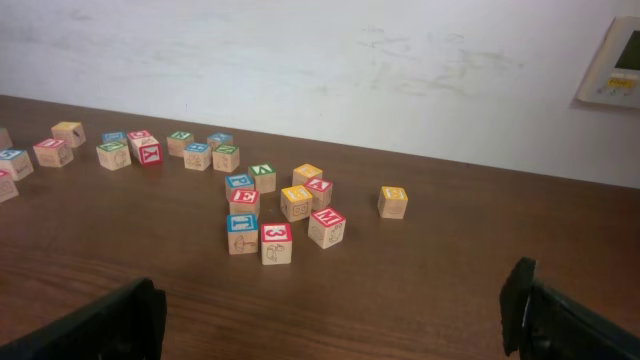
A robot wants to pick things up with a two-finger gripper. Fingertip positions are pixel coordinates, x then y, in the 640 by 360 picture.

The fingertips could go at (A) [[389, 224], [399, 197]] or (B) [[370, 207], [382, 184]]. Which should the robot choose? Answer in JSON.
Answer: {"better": "A", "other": "slips"}

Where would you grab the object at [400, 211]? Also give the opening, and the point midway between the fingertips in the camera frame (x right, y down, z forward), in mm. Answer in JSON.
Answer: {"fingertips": [[364, 203], [416, 216]], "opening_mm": 71, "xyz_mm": [98, 41, 434]}

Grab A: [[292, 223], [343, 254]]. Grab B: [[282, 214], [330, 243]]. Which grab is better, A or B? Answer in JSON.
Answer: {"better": "A", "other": "blocked"}

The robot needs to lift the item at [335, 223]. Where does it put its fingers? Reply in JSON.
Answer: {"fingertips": [[298, 239], [348, 224]]}

